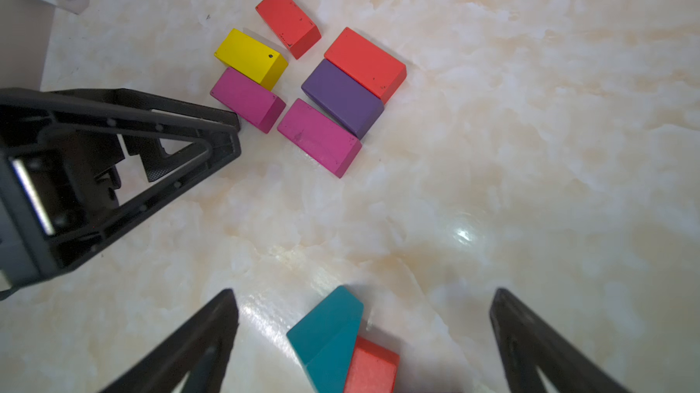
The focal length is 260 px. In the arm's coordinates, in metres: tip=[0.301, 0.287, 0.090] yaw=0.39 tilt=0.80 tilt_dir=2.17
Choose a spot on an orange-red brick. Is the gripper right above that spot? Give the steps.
Orange-red brick: at (370, 373)
Going straight down, the gripper lands at: (390, 282)
Gap right in the image ≈ -0.010 m
Gap up in the image ≈ -0.042 m
Image right, in the arm's axes = (cos(yaw), sin(yaw)) = (cos(0.39), sin(0.39)) = (0.925, 0.380)
Image up, in the arm's axes = (-sin(yaw), cos(yaw)) = (-0.380, 0.925)
Move = gap right × image right + gap up × image up = -0.010 × (0.925, 0.380) + (-0.042) × (-0.380, 0.925) = (0.007, -0.043) m
Target = tip + move = (0.301, 0.287) + (0.007, -0.043) = (0.308, 0.244) m
Distance to move = √(0.007² + (-0.043)²) = 0.044 m
Lined up (within 0.02 m)? 0.044 ≥ 0.02, so no
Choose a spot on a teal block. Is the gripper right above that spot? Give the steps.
Teal block: at (327, 334)
Going straight down, the gripper lands at: (390, 282)
Gap right in the image ≈ -0.031 m
Gap up in the image ≈ -0.023 m
Image right, in the arm's axes = (cos(yaw), sin(yaw)) = (cos(0.39), sin(0.39)) = (0.925, 0.380)
Image up, in the arm's axes = (-sin(yaw), cos(yaw)) = (-0.380, 0.925)
Move = gap right × image right + gap up × image up = -0.031 × (0.925, 0.380) + (-0.023) × (-0.380, 0.925) = (-0.020, -0.033) m
Target = tip + move = (0.301, 0.287) + (-0.020, -0.033) = (0.281, 0.254) m
Distance to move = √((-0.020)² + (-0.033)²) = 0.039 m
Lined up (within 0.02 m)? 0.039 ≥ 0.02, so no
